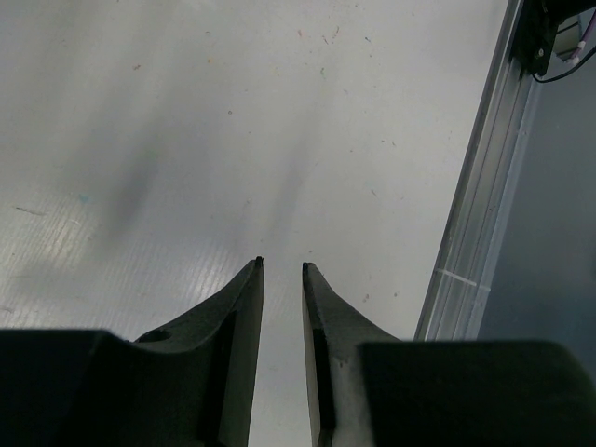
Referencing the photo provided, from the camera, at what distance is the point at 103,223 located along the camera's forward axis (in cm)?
26.2

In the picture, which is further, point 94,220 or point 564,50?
point 564,50

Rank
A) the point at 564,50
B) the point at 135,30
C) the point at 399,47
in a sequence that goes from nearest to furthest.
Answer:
the point at 135,30, the point at 399,47, the point at 564,50

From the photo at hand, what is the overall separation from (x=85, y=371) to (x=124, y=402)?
11 millimetres

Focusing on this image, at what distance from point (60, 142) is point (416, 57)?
0.357 meters

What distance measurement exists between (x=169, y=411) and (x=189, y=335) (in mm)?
20

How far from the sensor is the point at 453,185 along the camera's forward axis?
43.6cm

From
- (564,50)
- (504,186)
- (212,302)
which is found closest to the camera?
(212,302)

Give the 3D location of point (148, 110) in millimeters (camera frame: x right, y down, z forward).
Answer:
(-112, -87, 273)

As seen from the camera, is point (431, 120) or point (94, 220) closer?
point (94, 220)

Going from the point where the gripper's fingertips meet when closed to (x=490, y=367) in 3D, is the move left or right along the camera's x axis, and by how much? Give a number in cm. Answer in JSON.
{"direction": "right", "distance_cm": 2.3}

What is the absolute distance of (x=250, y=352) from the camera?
0.418ft

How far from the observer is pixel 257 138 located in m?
0.315

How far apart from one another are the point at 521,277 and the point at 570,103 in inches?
11.18

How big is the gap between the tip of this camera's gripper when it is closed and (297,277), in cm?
19.2

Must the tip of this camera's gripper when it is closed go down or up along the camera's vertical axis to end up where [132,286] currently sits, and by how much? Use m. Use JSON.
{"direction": "down", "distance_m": 0.028}

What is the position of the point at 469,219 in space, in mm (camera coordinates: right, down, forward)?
(214, -8, 449)

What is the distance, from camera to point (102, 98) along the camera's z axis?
25.8 centimetres

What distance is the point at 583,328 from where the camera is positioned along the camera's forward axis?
0.594m

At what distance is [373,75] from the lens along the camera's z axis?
373mm

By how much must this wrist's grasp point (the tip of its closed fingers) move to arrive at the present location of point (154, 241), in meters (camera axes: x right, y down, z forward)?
(-0.103, -0.006, 0.129)

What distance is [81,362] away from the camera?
35 millimetres

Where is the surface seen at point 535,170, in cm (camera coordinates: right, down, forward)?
(33.8, -7.8, 51.1)

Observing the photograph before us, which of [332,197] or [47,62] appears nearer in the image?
[47,62]

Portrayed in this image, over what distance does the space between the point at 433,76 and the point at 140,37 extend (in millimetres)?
311

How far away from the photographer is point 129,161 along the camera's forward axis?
26.8 cm

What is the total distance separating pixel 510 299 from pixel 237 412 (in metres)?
0.500
